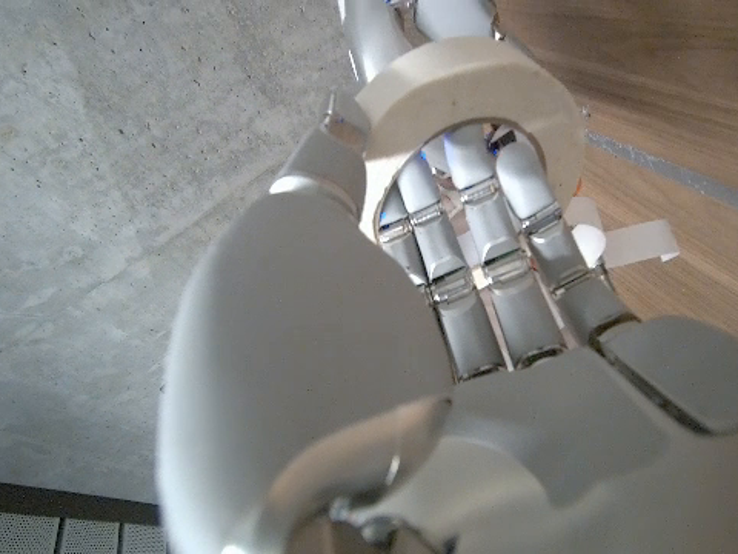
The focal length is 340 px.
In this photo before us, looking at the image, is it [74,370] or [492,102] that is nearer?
[492,102]

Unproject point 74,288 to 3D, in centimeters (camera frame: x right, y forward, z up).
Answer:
(-70.8, 92.7, -2.8)

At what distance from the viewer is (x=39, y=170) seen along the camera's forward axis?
2.541ft

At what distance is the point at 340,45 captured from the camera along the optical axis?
84.5 cm

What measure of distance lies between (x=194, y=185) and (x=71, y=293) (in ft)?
1.27

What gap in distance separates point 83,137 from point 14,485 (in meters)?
1.08

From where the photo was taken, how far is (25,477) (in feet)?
3.91

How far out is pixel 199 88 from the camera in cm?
79.5

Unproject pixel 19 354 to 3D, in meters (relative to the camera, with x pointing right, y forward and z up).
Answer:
(-0.867, 0.968, -0.181)

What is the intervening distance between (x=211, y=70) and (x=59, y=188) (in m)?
0.39

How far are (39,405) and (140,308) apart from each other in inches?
15.31

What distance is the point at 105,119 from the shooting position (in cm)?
76.8

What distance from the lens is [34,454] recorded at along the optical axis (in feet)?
3.80

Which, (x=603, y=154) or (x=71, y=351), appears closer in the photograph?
(x=603, y=154)

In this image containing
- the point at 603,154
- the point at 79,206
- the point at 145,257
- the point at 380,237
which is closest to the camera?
the point at 380,237

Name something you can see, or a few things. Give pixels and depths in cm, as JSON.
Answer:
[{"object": "tape roll", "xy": [466, 96], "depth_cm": 11.2}]

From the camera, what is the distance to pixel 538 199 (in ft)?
0.36

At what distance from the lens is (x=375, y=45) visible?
22.1 cm
